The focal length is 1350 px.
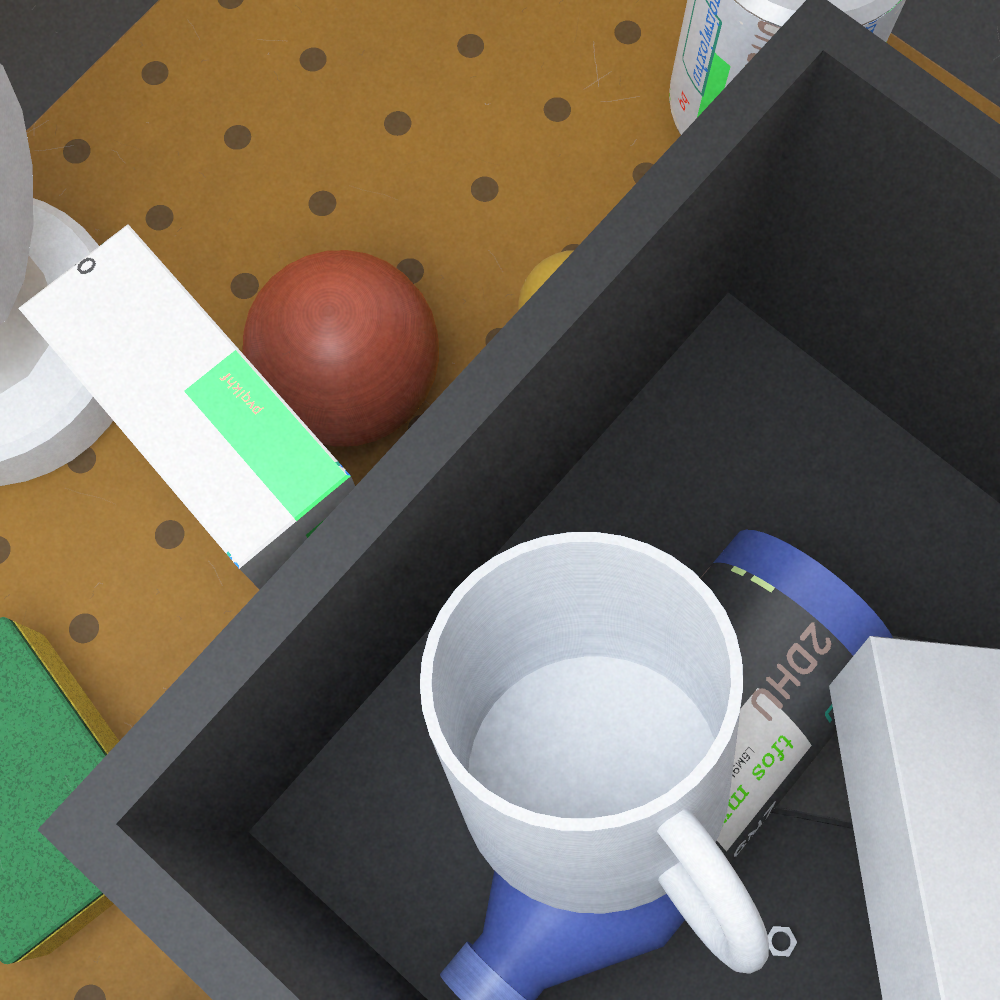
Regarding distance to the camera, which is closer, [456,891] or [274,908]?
[274,908]

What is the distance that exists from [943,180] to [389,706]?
0.851 feet

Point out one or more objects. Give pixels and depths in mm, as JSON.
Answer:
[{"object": "sponge", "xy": [33, 785], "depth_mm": 451}, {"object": "ball", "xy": [344, 344], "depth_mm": 458}]

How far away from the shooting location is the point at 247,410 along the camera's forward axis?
353mm

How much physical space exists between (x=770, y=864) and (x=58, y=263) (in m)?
0.340

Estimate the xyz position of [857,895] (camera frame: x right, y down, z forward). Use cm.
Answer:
(12.6, 13.9, 47.5)

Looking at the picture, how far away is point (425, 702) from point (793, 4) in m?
0.262

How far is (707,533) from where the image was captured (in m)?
0.508

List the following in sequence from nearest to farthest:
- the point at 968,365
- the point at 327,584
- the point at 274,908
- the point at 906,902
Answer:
the point at 327,584 < the point at 906,902 < the point at 274,908 < the point at 968,365

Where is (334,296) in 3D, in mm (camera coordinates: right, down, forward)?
(-56, -69, 460)

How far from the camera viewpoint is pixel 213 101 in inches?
21.98

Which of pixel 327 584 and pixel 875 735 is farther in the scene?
pixel 875 735

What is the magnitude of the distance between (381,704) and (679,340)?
17.7cm

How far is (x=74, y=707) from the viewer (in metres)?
0.465

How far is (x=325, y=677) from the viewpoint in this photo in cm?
40.5

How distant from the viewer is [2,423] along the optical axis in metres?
0.487

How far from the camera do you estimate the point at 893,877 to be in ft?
1.213

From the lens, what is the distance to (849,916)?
18.64 inches
